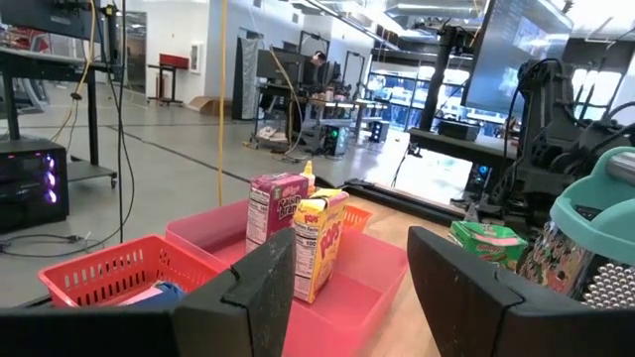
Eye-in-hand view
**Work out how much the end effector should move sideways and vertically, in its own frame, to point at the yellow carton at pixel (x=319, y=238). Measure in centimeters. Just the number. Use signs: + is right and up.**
[-1.1, -12.3]

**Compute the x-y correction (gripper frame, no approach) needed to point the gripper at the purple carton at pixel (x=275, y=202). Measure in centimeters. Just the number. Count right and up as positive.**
[-6.7, -10.5]

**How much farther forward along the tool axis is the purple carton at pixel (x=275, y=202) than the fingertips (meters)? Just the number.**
0.269

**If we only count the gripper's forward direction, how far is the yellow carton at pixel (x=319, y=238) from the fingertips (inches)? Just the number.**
8.4

